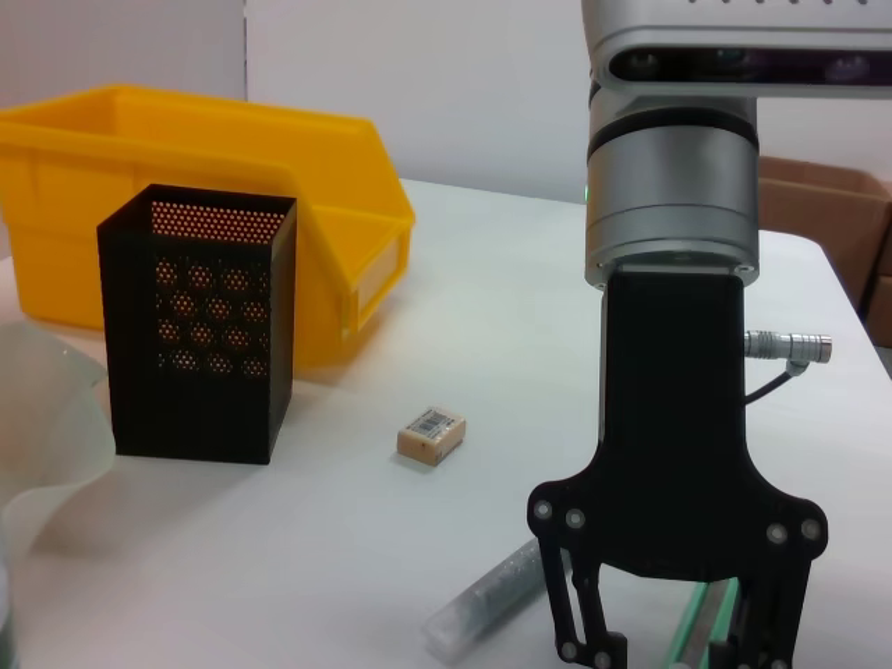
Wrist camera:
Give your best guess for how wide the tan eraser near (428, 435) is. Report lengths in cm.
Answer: 3.3 centimetres or so.
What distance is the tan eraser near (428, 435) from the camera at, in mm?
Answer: 410 millimetres from the camera.
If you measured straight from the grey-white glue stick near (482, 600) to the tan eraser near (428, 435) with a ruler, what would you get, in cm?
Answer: ~11.2 centimetres
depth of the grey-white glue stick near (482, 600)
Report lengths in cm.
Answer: The depth is 31.1 centimetres.
